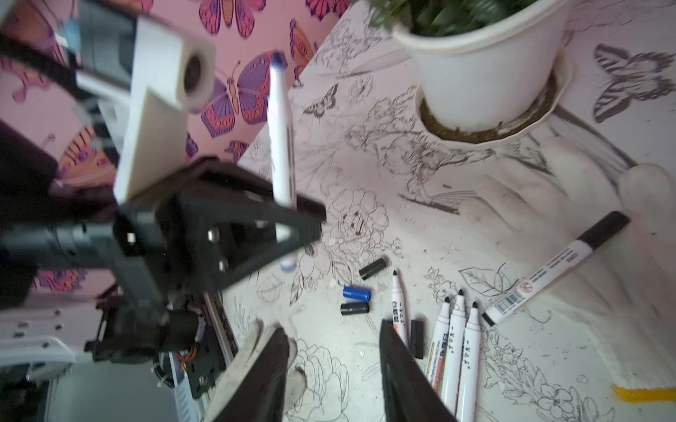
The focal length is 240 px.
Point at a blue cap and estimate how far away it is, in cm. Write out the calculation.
Location: (353, 293)
Endpoints: (343, 291), (370, 297)
Size in the image = √((370 − 343)² + (297 − 291)²) = 28 px
Actual size ≈ 3.5 cm
Depth = focal length × actual size / size in the image = 240 × 3.5 / 28 = 30.0 cm
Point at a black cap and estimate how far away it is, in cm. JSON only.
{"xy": [592, 236], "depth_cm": 20.1}
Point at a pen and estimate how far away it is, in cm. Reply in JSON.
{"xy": [280, 119], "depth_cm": 12.3}
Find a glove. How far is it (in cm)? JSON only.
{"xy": [531, 211], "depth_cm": 24.0}
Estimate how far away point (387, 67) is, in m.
0.426
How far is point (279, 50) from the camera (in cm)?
58.8
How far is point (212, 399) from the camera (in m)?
0.354
